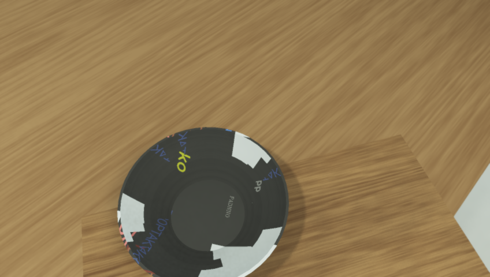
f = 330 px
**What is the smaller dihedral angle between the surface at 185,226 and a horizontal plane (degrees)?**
0

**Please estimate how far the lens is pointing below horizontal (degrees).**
58

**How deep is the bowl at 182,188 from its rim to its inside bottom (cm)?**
3.8

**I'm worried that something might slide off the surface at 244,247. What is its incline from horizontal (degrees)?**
49

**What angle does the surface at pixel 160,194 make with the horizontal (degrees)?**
48

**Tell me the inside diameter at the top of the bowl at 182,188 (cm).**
12.8

